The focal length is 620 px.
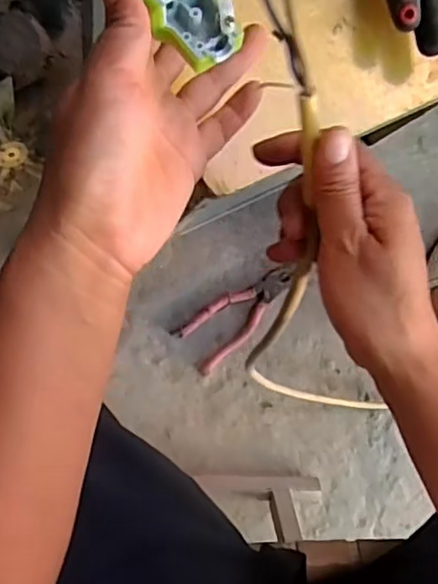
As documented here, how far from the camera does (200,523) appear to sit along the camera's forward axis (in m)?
0.41

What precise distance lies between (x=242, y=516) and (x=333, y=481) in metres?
0.14

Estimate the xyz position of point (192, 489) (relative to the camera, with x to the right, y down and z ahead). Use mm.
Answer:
(-18, 136, 416)

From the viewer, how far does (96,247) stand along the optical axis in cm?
26.3

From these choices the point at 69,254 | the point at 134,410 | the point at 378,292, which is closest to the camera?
the point at 69,254

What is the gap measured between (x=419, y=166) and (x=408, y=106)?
0.50 m

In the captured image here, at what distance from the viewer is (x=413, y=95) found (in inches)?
16.83

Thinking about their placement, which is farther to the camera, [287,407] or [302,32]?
[287,407]

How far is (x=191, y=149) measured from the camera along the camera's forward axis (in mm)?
309

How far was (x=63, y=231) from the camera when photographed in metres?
0.25

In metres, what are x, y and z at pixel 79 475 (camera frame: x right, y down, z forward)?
(-0.069, 0.091, 0.298)

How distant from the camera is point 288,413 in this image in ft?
2.76

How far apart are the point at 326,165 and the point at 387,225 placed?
0.135 ft

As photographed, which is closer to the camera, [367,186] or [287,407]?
[367,186]

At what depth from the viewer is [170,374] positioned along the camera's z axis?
813mm

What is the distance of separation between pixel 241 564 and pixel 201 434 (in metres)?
0.40

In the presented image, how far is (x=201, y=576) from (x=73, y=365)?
0.20m

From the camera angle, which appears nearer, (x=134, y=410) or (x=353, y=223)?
(x=353, y=223)

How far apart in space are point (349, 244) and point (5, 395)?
0.566 ft

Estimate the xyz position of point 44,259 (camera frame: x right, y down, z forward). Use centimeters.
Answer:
(-7.3, -1.3, 25.7)

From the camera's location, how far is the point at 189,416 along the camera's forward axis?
2.674 ft

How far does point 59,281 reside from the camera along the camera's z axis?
26.0 centimetres

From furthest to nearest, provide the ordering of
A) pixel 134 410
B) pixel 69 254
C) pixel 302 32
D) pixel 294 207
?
1. pixel 134 410
2. pixel 302 32
3. pixel 294 207
4. pixel 69 254
